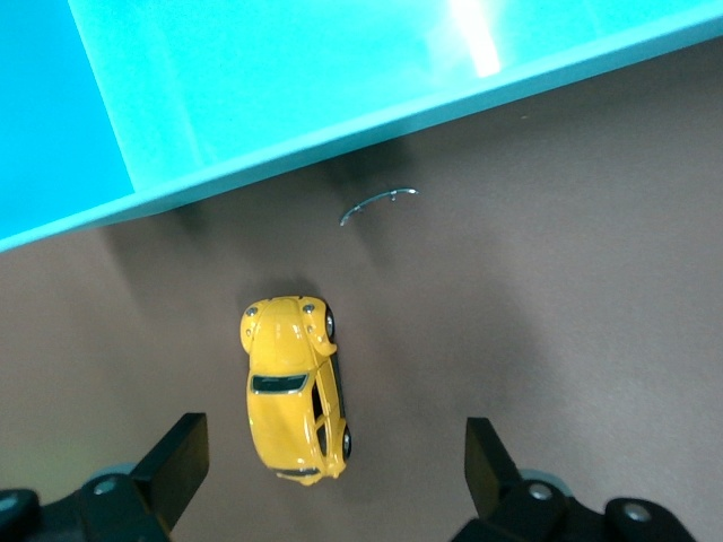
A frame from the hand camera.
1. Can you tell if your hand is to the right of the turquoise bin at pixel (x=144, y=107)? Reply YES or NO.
YES.
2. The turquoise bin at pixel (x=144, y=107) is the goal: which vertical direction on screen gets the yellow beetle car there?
Up.
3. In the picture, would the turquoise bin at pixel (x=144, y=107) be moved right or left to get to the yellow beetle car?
Right.
